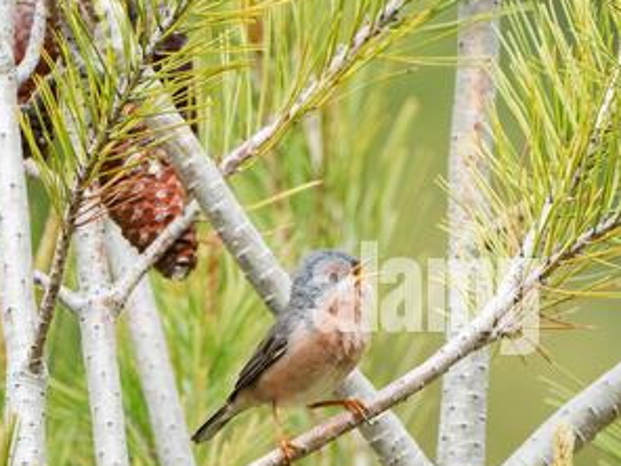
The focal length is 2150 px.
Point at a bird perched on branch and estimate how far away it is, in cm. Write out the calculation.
Location: (305, 345)
Endpoints: (202, 441), (359, 263)
Span in pixels = √((359 − 202)² + (441 − 263)²) = 237 px
Physical span ≈ 12.0 cm
Distance = focal length × physical span / span in pixels = 2150 × 12.0 / 237 = 108.9 cm
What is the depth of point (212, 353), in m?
1.120
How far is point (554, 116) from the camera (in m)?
0.779
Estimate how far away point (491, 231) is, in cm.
78.5
